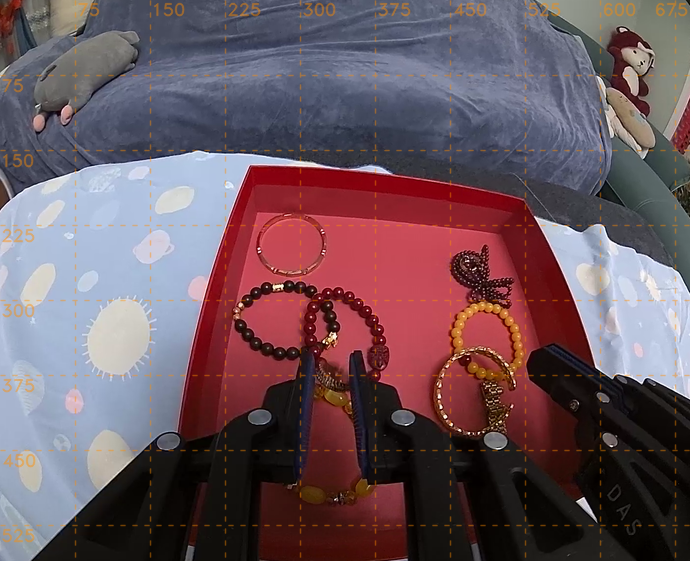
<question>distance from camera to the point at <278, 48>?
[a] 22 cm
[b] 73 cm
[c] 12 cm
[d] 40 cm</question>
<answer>[b] 73 cm</answer>
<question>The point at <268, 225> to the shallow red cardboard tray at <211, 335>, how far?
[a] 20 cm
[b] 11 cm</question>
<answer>[b] 11 cm</answer>
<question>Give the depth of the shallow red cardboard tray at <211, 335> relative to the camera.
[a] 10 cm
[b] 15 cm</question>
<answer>[b] 15 cm</answer>
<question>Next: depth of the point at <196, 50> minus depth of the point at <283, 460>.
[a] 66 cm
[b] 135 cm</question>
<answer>[a] 66 cm</answer>
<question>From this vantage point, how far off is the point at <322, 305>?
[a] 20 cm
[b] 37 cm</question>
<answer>[a] 20 cm</answer>
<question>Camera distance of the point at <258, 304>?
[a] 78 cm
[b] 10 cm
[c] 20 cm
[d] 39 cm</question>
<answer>[c] 20 cm</answer>
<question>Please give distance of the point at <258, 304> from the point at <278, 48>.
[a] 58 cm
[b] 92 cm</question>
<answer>[b] 92 cm</answer>
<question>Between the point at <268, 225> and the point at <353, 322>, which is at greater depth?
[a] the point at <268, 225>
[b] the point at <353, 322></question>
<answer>[a] the point at <268, 225></answer>
